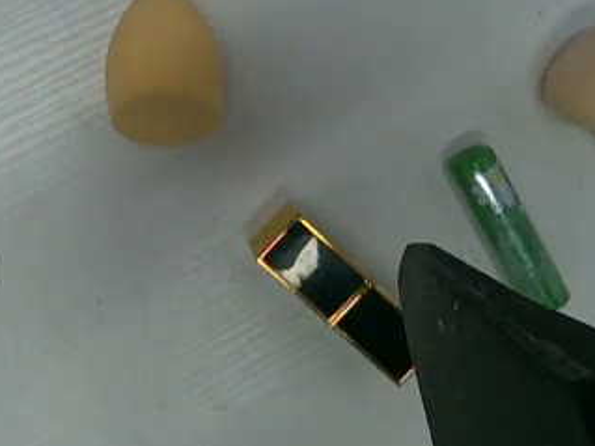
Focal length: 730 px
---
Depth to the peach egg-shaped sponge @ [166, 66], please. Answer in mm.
237 mm from the camera.
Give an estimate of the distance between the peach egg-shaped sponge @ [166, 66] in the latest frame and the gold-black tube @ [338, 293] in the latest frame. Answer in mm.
About 101 mm, straight-line.
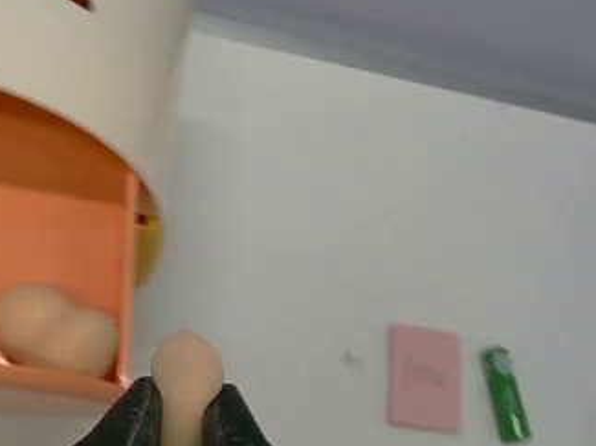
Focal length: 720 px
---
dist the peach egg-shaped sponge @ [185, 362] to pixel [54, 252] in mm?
About 186 mm, straight-line.
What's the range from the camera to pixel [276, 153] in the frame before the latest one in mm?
274 mm.
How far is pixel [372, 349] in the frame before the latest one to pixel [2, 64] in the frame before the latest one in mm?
Somewhere around 169 mm.
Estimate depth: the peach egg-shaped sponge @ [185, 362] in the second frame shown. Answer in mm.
It's roughly 135 mm from the lens.
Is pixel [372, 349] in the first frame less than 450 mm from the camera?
Yes
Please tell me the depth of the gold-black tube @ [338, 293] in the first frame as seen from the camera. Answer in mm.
267 mm or so.
